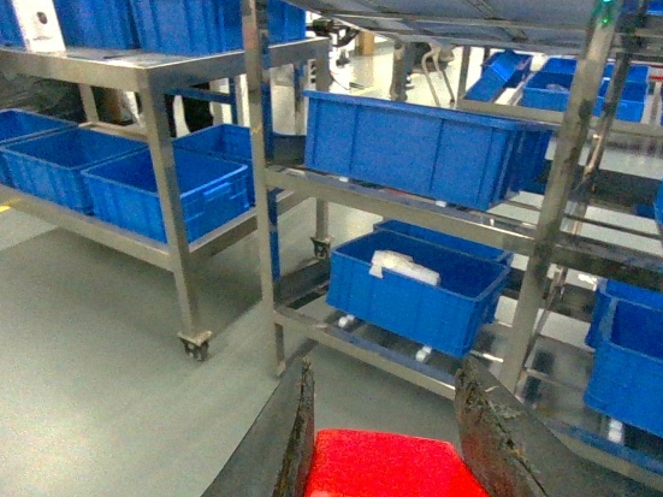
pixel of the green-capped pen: not in the image
distance from camera to the spot at (158, 59): 1.300 meters
the spot at (486, 462) z-depth: 0.079 meters
